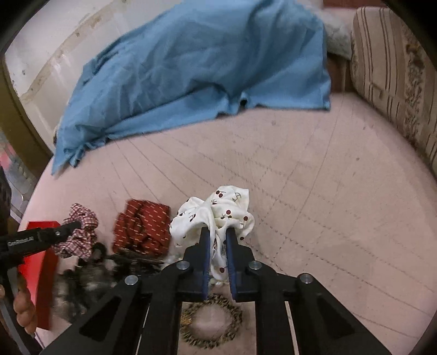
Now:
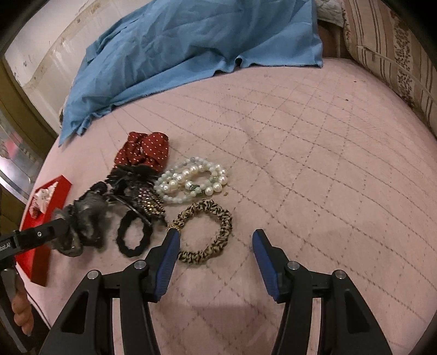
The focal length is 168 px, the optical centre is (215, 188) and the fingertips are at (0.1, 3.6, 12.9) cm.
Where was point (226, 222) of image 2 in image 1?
[237, 317]
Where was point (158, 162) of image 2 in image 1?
[161, 244]
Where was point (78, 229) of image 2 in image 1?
[86, 304]
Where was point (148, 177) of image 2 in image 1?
[154, 263]
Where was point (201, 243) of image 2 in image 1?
[212, 331]
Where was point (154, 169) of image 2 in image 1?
[159, 252]
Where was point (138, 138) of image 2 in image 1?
[138, 209]
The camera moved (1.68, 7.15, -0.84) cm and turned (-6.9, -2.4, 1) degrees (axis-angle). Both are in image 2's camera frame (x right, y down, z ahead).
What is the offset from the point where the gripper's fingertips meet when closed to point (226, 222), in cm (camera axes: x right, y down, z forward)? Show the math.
In image 1: (237, 317)
Lens distortion: too large to triangulate
Depth by eye ≈ 13.5 cm
Right of the camera = (x - centre x) × depth / focal length = (226 - 215) × 13.5 / 168 = 0.9 cm
Down from the camera = (y - centre y) × depth / focal length = (222 - 188) × 13.5 / 168 = 2.7 cm
From the fingertips = (right, down, depth) - fingertips = (0.9, 2.7, 13.5) - (0.1, 3.6, 12.9) = (0.8, -0.9, 0.6) cm
Between the fingers? maybe
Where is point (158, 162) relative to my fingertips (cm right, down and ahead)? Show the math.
In image 1: (161, 244)
Lens distortion: too large to triangulate
Depth by eye ≈ 18.7 cm
Right of the camera ≈ -6.8 cm
Down from the camera ≈ -3.0 cm
From the fingertips = (right, down, depth) - fingertips = (-6.8, -3.0, 18.7) - (0.1, 3.6, 12.9) = (-6.9, -6.6, 5.8) cm
Between the fingers? no
